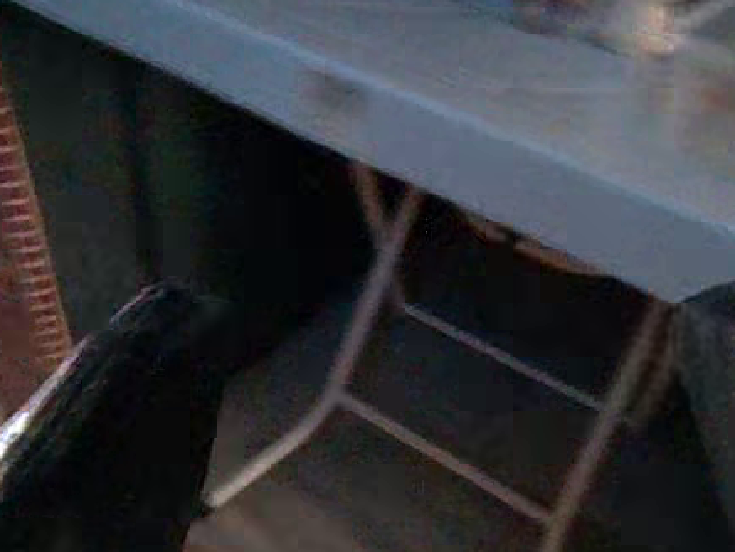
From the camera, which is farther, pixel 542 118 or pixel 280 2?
pixel 280 2

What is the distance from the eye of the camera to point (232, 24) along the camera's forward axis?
1.096 ft

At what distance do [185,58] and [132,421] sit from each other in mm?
321

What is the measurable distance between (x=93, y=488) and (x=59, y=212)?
68.2 centimetres

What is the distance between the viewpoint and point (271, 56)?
1.067 feet

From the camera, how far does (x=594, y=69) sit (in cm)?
34.4

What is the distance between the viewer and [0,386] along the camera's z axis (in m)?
0.883

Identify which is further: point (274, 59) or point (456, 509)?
point (456, 509)

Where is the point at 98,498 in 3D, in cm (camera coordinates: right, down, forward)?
(-2.5, 2.1, 6.6)

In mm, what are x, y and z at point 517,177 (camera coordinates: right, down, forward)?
(62, -40, 280)

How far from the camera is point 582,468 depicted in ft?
2.485

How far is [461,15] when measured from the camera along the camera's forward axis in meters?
0.381

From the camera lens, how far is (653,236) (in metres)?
0.260

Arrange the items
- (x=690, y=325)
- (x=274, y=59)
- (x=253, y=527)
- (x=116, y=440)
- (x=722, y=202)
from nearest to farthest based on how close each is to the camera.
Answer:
(x=116, y=440), (x=690, y=325), (x=722, y=202), (x=274, y=59), (x=253, y=527)

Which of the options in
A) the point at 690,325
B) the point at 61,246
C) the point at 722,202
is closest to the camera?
the point at 690,325

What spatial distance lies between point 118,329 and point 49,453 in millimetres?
19

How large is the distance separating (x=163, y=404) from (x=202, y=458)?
1.9cm

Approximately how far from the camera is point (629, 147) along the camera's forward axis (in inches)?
11.04

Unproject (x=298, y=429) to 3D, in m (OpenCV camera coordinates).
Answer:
(-0.086, 0.194, 0.879)

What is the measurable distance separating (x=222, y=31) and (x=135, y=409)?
30.1 cm

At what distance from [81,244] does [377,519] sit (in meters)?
0.488

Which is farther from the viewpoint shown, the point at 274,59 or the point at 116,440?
the point at 274,59

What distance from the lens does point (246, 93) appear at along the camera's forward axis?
0.342 metres
